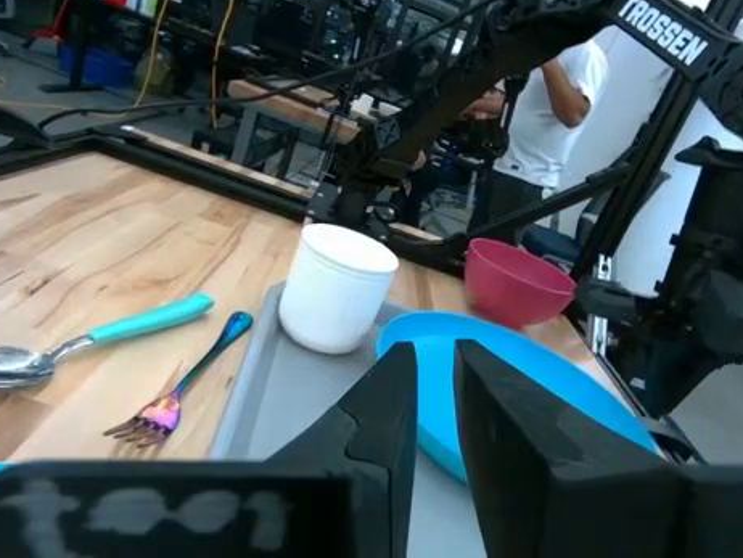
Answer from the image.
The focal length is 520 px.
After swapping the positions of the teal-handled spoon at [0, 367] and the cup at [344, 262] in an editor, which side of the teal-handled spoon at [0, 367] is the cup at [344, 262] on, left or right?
Left
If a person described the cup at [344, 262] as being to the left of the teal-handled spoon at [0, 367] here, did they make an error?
Yes
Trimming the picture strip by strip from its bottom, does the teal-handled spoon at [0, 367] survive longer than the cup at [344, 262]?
No
